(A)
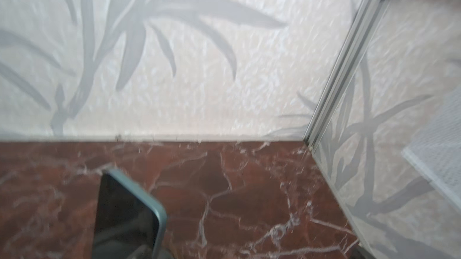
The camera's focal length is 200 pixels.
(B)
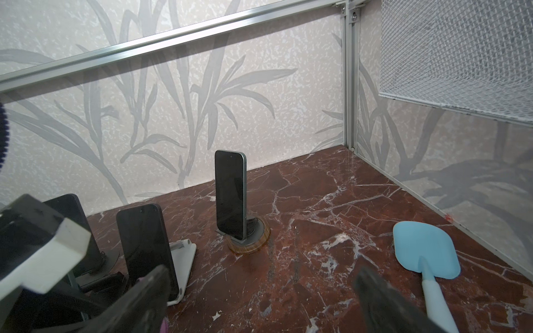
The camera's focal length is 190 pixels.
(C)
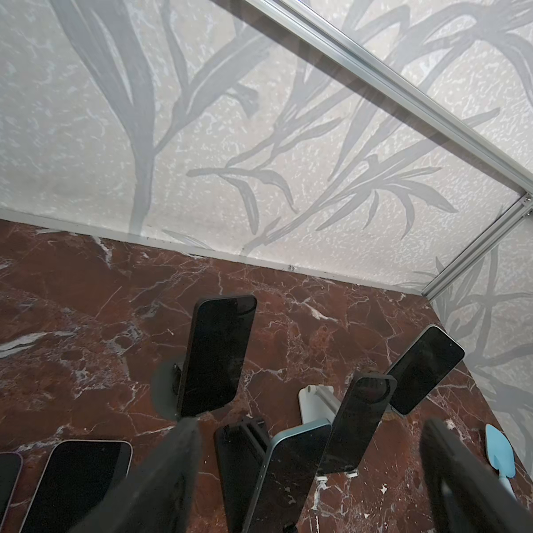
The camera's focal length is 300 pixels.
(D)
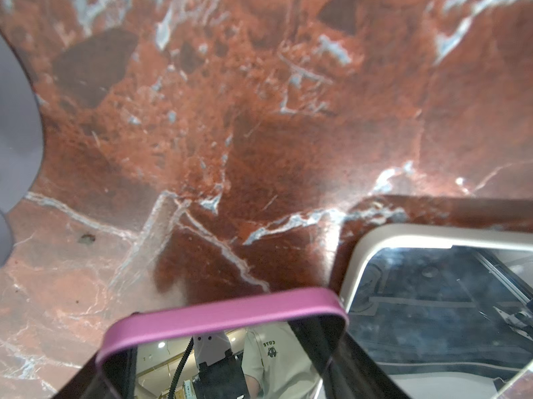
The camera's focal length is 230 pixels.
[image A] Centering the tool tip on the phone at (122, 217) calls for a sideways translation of 4 inches to the left.
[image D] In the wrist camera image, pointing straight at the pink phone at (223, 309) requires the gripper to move up.
